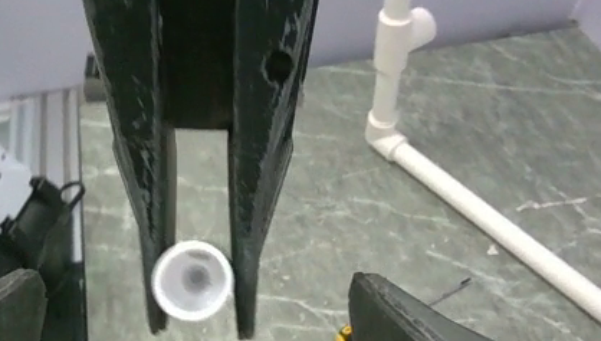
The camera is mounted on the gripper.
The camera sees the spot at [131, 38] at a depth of 6.4 in.
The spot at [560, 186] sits 29.7 in from the camera.
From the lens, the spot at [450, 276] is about 26.3 in away.
